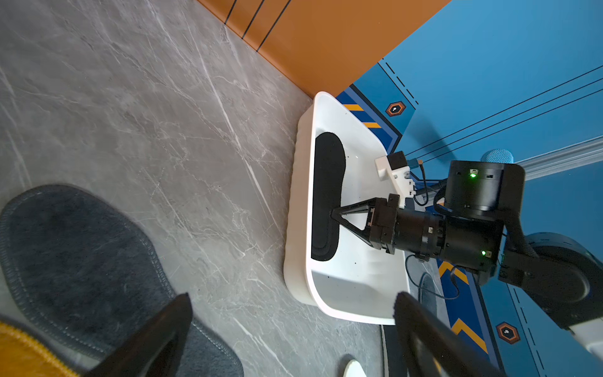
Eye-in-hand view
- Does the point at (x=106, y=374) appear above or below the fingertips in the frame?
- below
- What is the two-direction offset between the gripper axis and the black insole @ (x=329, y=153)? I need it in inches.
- right by 2.9 in and down by 2.2 in
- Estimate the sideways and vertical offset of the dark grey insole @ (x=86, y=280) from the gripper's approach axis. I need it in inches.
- left by 6.9 in and down by 2.3 in
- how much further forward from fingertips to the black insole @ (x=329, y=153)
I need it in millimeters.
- 360 mm
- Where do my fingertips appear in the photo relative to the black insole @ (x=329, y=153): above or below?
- below
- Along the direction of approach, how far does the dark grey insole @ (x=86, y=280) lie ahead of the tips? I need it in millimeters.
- 61 mm
